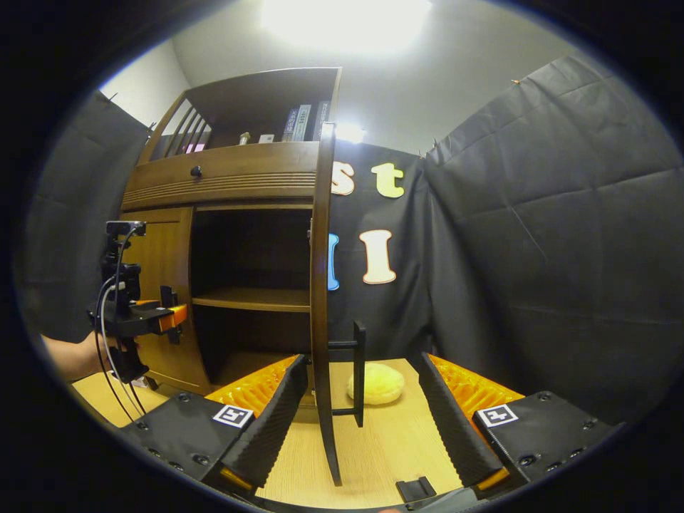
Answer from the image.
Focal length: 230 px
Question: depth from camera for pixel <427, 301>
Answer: approximately 1138 millimetres

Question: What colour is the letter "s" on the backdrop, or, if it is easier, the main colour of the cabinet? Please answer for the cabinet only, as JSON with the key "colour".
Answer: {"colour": "brown"}

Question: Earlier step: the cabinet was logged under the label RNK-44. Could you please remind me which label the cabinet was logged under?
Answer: The cabinet was logged under the label RNK-44.

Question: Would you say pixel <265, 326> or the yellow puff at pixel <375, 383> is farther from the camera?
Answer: pixel <265, 326>

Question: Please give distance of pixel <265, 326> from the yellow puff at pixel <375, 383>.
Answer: approximately 444 millimetres

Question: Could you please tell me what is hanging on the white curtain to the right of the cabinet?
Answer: The curtain is actually black rather than white, and colourful cut-out letters are on it.

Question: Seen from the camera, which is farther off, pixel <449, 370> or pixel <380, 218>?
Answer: pixel <380, 218>

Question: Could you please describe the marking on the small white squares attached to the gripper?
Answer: Black-and-white square fiducial-style pattern

